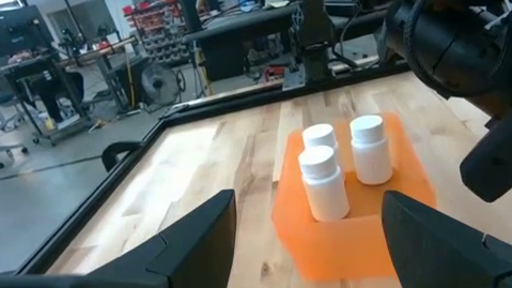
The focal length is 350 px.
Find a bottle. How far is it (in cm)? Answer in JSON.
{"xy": [372, 156], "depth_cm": 35.3}
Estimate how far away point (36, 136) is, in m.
3.757
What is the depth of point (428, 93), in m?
0.602
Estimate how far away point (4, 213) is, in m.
2.484
